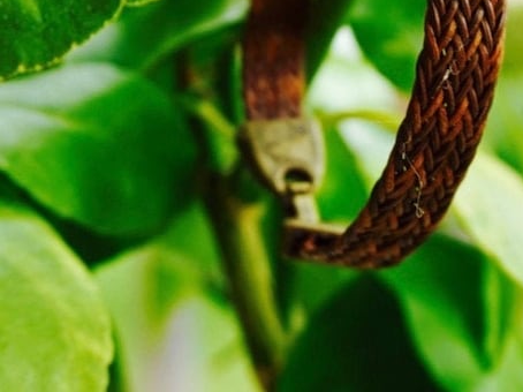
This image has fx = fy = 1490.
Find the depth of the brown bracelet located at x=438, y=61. 0.187 m
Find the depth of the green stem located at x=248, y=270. 0.266 m
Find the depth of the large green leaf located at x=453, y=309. 0.247 m
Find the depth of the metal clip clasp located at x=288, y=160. 0.228 m
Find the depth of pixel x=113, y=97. 0.239 m
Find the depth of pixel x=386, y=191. 0.192 m
